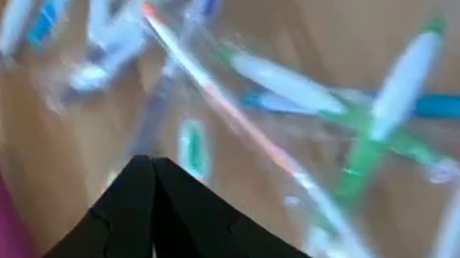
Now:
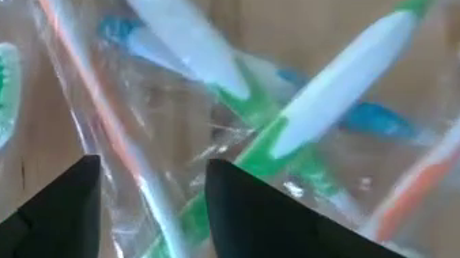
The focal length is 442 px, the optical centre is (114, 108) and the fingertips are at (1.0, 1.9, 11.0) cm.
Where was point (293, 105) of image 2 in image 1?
[376, 106]
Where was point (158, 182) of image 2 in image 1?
[309, 175]
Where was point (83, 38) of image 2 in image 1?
[237, 105]
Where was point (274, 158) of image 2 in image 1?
[377, 142]
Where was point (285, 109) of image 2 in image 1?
[371, 110]
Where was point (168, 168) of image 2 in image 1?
[312, 166]
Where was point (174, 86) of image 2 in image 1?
[298, 119]
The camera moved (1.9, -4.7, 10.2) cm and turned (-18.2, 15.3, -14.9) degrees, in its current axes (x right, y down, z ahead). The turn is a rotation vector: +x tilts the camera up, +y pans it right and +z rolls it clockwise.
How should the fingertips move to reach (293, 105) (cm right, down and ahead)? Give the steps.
In image 1: (376, 106)
Lens distortion: small
Without the rotation = (376, 106) rotated by (18.2, -15.3, 14.9) degrees = (251, 19)
Parallax in y = 19 − 105 = -86 px
Pixels from centre = 19 − 108 = -89 px
Depth = (focal length × move down − pixels from centre × move ahead) / parallax = (442 × (-4.7) − (-89) × 10.2) / (-86) = (-2077.4 − (-907.8)) / (-86) = -1169.6 / (-86) = 13.6 cm
Right of the camera = (x − centre x) × depth / focal length = (293 − 114) × 13.6 / 442 = 5.5 cm
Down from the camera = (y − centre y) × depth / focal length = (105 − 108) × 13.6 / 442 = -0.1 cm
Offset = (right, down, depth) − fingertips = (5.5, -0.1, 13.6) − (1.0, 1.9, 11.0) = (4.5, -2.0, 2.6) cm
Between the fingers? no
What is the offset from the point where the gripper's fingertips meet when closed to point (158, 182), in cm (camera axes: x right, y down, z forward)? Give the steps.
In image 1: (309, 175)
Lens distortion: small
Without the rotation = (309, 175) rotated by (18.2, -15.3, 14.9) degrees = (175, 64)
Parallax in y = 64 − 182 = -118 px
Pixels from centre = 64 − 108 = -44 px
Depth = (focal length × move down − pixels from centre × move ahead) / parallax = (442 × (-4.7) − (-44) × 10.2) / (-118) = (-2077.4 − (-448.8)) / (-118) = -1628.6 / (-118) = 13.8 cm
Right of the camera = (x − centre x) × depth / focal length = (158 − 114) × 13.8 / 442 = 1.4 cm
Down from the camera = (y − centre y) × depth / focal length = (182 − 108) × 13.8 / 442 = 2.3 cm
Offset = (right, down, depth) − fingertips = (1.4, 2.3, 13.8) − (1.0, 1.9, 11.0) = (0.4, 0.4, 2.8) cm
Between the fingers? no
